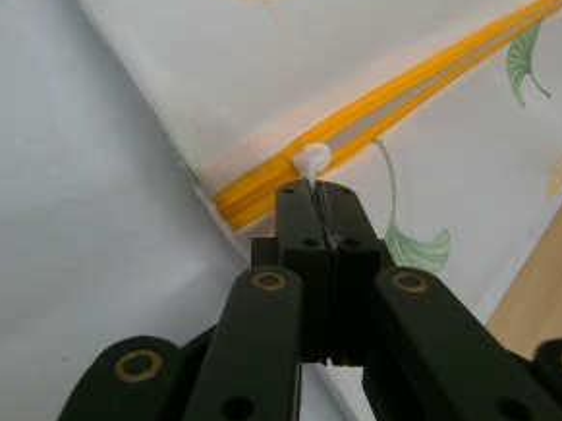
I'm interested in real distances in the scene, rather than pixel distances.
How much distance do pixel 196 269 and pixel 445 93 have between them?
0.153 m

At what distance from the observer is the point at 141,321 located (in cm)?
12.3

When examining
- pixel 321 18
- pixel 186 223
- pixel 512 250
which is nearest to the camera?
pixel 186 223

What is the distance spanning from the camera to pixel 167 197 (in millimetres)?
132

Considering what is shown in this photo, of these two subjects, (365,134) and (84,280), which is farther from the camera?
(365,134)

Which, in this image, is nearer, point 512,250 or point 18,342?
point 18,342

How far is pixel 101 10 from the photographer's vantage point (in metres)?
0.128

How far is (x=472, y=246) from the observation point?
0.203m

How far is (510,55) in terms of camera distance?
0.806ft

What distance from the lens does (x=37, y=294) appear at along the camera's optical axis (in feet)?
0.364

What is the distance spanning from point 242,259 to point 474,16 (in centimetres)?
19.5

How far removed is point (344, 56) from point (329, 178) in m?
0.055

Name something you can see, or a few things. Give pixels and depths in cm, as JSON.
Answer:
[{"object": "zipper", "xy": [402, 87], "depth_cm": 19.3}]

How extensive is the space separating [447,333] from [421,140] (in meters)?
0.149

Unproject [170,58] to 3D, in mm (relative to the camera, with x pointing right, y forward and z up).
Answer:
(-36, 137, 50)

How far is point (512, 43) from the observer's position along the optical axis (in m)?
0.248

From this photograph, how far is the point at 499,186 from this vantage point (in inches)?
8.71

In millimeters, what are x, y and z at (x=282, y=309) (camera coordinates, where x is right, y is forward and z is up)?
(0, 68, -16)
